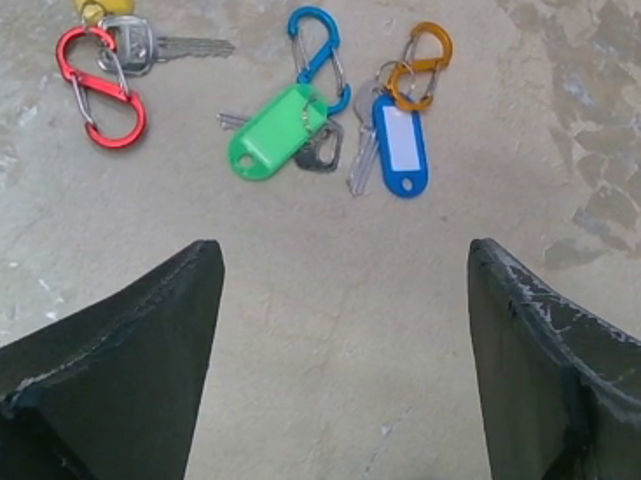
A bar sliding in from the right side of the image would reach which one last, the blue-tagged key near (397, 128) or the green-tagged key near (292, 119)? the green-tagged key
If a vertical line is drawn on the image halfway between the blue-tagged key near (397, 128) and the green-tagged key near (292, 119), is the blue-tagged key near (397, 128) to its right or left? right
